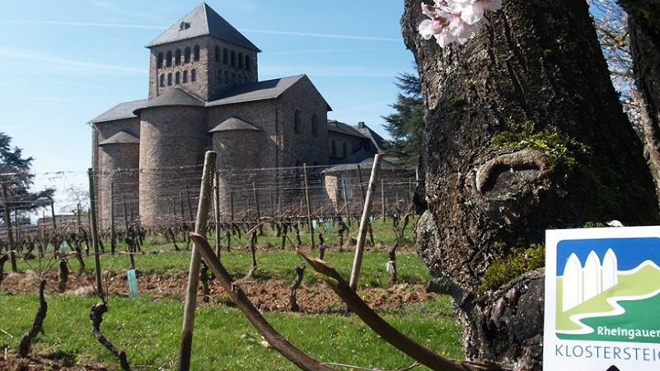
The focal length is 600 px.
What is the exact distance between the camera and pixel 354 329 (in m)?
6.51

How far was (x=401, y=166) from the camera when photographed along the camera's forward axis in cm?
3792

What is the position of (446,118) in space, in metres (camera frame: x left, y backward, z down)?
(-0.45, -2.34, -0.26)

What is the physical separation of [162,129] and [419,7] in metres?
40.6

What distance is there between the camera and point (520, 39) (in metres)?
2.29

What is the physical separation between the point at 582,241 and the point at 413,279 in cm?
809

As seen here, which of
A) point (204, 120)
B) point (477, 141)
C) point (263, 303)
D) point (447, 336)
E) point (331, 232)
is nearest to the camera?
point (477, 141)

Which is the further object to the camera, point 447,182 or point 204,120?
point 204,120

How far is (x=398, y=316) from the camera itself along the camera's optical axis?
731 cm

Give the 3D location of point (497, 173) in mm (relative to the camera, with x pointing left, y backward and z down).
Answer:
(-577, -2081, -41)

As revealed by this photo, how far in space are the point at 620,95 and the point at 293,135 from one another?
39.4 meters

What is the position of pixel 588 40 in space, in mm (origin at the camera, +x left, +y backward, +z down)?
(-1016, -2380, -569)

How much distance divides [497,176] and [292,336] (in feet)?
14.7

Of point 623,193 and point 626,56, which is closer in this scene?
point 623,193

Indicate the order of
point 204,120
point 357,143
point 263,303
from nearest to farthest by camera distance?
point 263,303
point 204,120
point 357,143

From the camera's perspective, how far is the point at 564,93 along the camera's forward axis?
2.21 metres

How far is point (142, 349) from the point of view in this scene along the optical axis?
5.70 metres

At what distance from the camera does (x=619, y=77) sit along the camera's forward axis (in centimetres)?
1237

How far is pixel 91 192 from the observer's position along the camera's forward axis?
9307mm

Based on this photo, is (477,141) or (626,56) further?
(626,56)

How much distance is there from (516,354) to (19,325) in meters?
6.81

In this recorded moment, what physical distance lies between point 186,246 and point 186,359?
48.5 ft

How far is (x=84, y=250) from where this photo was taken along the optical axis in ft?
72.6
